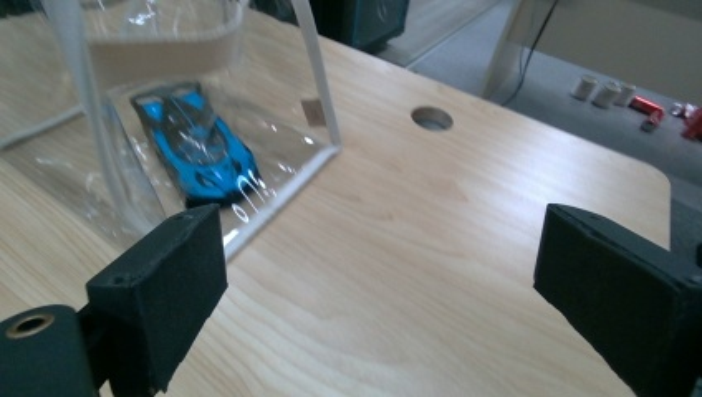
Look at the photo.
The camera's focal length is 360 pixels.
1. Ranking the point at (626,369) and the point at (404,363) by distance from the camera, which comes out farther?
the point at (404,363)
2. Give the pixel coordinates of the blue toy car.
(197,149)
